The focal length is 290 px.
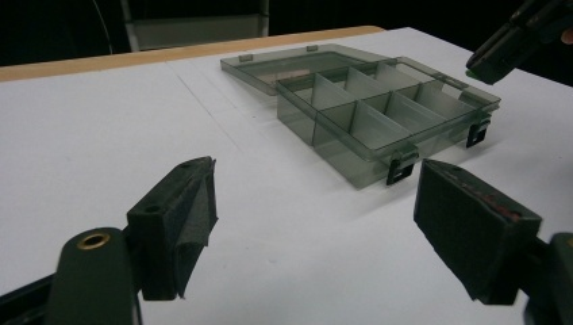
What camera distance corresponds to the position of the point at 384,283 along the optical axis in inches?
7.01

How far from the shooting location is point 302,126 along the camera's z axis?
0.281 metres

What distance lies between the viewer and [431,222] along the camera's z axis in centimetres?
9.1

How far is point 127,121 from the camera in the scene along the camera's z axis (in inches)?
11.20

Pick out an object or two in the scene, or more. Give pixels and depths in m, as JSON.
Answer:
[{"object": "box", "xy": [352, 159], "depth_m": 0.238}]

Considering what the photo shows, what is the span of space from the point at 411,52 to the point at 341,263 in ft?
1.526

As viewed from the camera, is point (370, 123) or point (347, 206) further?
point (370, 123)

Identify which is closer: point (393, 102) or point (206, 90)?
point (393, 102)

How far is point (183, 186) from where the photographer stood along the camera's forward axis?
0.077m

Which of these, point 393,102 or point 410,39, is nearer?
point 393,102

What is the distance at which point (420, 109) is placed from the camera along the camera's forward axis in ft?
0.896

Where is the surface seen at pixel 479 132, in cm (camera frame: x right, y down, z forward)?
(18.9, -3.1, 28.8)

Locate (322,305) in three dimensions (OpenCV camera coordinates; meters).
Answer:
(0.020, 0.080, 0.165)

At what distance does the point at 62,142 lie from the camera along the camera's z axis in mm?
251

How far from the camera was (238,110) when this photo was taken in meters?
0.319

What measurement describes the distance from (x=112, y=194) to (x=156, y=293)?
0.562 ft

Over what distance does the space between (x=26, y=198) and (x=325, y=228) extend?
209 millimetres

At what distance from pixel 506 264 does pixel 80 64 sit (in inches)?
19.23
